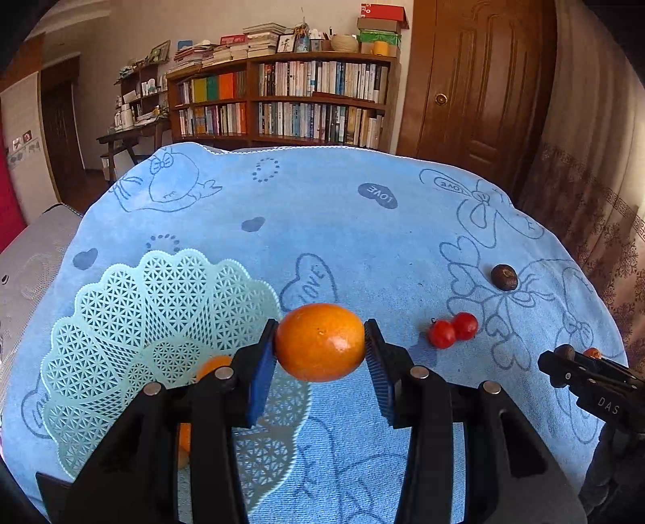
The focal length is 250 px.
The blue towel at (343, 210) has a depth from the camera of 35.3cm.
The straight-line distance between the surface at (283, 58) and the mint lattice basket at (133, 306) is 141.3cm.
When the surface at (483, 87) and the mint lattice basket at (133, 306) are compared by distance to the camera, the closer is the mint lattice basket at (133, 306).
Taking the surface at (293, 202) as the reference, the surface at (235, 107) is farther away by 95.6cm.
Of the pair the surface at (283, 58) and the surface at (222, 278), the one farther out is the surface at (283, 58).
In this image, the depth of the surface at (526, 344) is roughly 19.9cm.
